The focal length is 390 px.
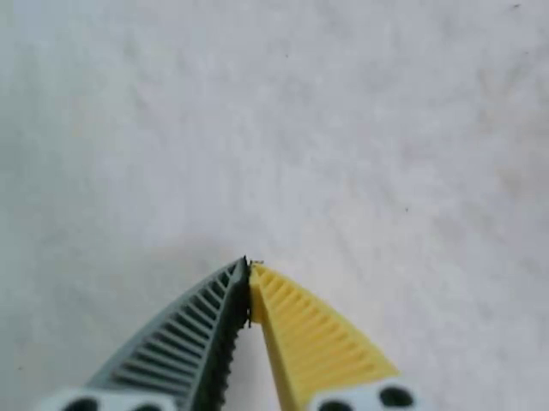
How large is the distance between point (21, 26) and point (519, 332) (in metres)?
0.237

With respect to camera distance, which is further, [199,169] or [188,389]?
[199,169]

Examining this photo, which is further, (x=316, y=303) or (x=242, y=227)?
(x=242, y=227)

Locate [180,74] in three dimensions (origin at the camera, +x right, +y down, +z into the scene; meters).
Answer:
(-0.040, -0.056, 0.162)

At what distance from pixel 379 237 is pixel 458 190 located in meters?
0.034

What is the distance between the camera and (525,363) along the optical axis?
0.133 meters

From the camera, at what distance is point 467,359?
0.135m

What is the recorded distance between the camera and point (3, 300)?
0.149 m

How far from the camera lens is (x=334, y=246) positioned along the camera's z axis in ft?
0.475

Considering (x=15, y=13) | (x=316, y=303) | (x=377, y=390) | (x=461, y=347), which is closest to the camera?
(x=377, y=390)

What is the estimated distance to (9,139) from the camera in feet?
0.530

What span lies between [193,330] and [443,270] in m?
0.092

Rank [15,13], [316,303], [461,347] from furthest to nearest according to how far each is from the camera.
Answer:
[15,13], [461,347], [316,303]

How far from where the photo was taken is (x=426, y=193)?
14.6 cm

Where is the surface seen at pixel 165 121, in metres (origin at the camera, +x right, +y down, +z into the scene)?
(-0.045, -0.035, 0.159)

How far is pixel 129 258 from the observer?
149 millimetres

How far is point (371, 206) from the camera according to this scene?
0.480 ft

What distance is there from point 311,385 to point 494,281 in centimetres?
9.1

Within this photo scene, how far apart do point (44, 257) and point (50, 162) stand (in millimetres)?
39

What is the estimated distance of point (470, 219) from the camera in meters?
0.143

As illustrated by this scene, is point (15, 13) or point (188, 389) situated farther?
point (15, 13)

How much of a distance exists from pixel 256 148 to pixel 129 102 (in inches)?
2.27

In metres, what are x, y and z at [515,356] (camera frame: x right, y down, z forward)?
(0.083, 0.052, 0.134)
